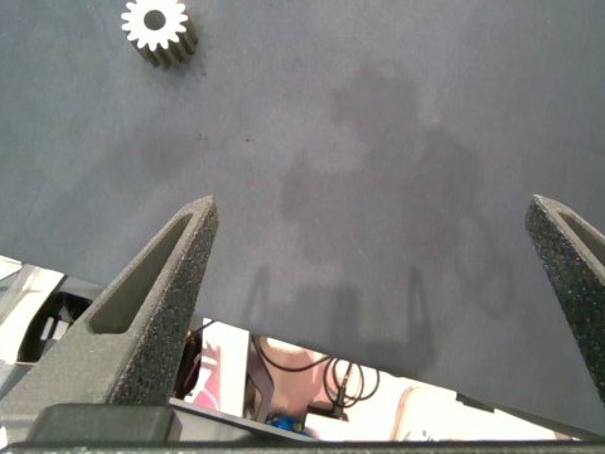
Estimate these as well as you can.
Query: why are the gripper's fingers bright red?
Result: they aren't red, they're dark grey
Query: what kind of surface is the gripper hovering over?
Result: it's over a flat, plain dark grey tabletop, with some clutter visible past its edge.
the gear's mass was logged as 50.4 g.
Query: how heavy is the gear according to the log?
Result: the log puts the gear at 50.4 g.
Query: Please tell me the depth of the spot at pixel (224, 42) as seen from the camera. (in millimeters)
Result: 294 millimeters.
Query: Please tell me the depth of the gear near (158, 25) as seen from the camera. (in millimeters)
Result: 281 millimeters.
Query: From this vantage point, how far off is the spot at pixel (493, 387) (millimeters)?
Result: 265 millimeters.
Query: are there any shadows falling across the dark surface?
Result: yeah, there are soft, blurry shadows across the middle and right of it.
